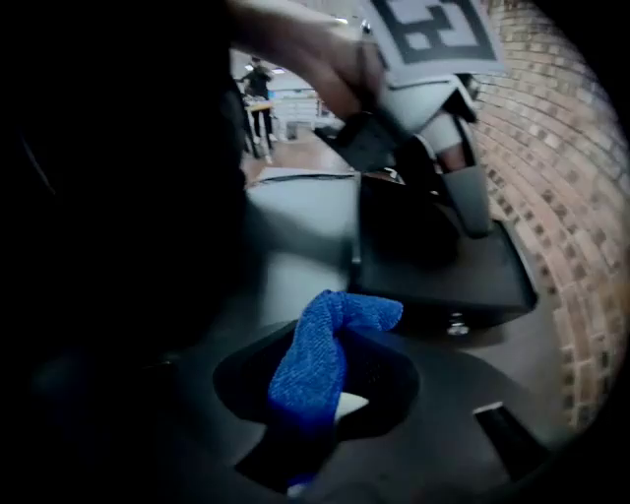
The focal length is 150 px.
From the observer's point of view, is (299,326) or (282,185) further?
(282,185)

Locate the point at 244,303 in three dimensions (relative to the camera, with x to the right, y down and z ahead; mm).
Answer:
(-84, 65, 160)

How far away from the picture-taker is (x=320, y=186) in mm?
292

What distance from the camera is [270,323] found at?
0.483 ft

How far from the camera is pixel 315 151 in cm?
225.5

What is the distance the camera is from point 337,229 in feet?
0.735

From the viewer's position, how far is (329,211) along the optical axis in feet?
0.812

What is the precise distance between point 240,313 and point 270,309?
0.036m

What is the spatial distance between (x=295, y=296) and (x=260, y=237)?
0.108 meters

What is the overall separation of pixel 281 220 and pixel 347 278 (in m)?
0.141

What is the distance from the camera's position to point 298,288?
0.560 ft

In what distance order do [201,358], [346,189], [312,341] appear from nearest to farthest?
1. [312,341]
2. [201,358]
3. [346,189]

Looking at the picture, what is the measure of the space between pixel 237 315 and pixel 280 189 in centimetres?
24.3

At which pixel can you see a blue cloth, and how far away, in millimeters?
(320, 349), 74 millimeters

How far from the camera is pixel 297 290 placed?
0.556 feet

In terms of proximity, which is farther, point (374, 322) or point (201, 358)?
point (201, 358)

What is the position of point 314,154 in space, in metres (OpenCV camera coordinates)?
(-0.027, -1.546, 2.181)

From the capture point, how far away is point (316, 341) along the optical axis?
77mm

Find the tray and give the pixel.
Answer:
(443, 266)
